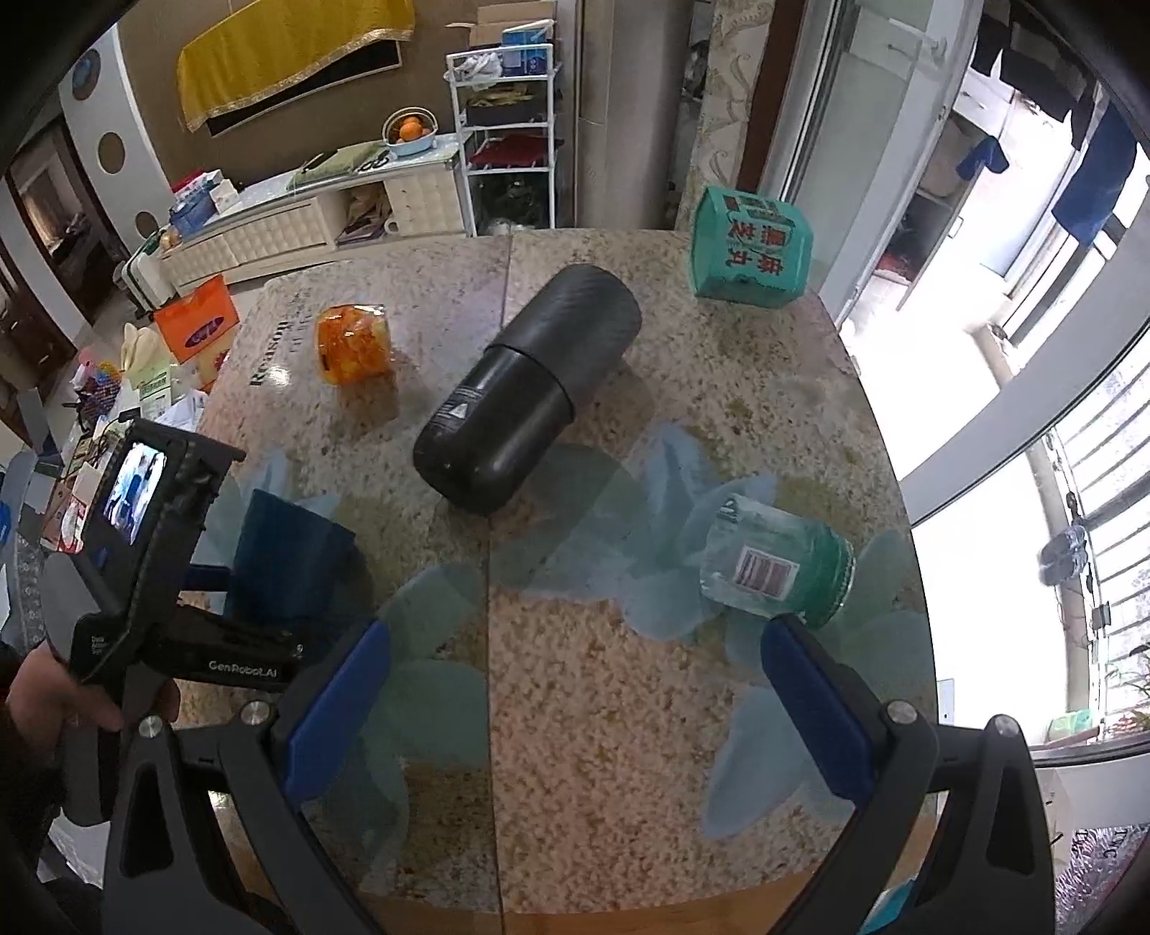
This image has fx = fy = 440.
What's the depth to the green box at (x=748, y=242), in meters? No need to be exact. The camera is 0.30 m from the green box at (x=748, y=242).
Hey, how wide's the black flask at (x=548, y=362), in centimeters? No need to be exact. 7 cm wide.
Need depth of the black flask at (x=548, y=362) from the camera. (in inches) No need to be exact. Estimated at 10 in.
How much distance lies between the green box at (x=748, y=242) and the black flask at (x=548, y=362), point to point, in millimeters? 206 mm
